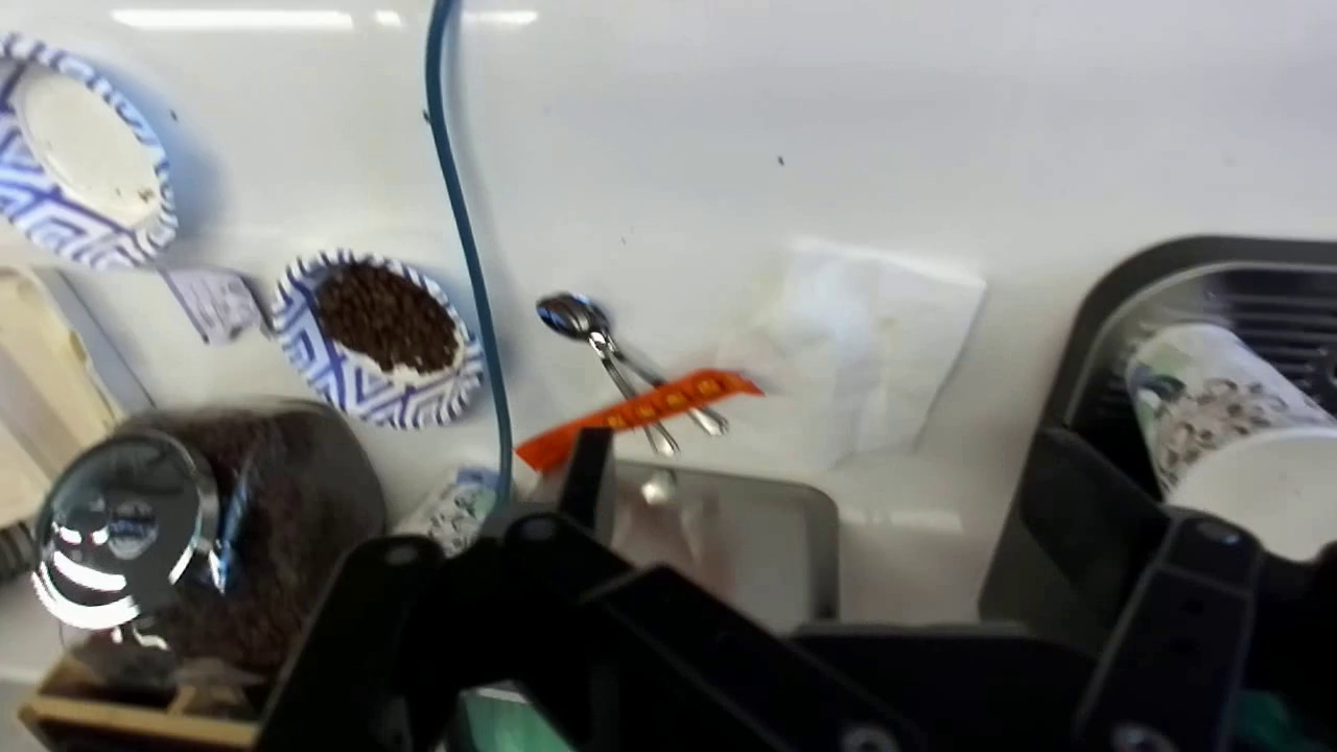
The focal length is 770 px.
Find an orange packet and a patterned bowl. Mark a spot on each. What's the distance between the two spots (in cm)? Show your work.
Orange packet: at (649, 415), depth ≈ 55.7 cm
Patterned bowl: at (361, 384), depth ≈ 58.4 cm
Difference in the image plane ≈ 22.1 cm
Depth difference = 58.4 − 55.7 = 2.7 cm
Total distance = √(difference in the image plane² + depth difference²) = √(22.1² + 2.7²) = 22.3 cm
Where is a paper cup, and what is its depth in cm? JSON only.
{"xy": [1200, 406], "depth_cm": 36.8}
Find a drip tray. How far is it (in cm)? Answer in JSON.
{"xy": [1242, 277], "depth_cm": 41.8}
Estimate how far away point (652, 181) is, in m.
0.470
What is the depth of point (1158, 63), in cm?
39.1
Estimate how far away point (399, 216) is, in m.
0.515
